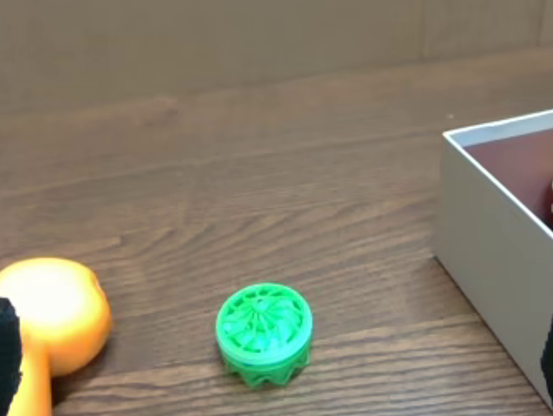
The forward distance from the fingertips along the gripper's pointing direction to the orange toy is 12 cm.
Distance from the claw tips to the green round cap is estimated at 19 cm.
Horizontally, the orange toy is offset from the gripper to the left.
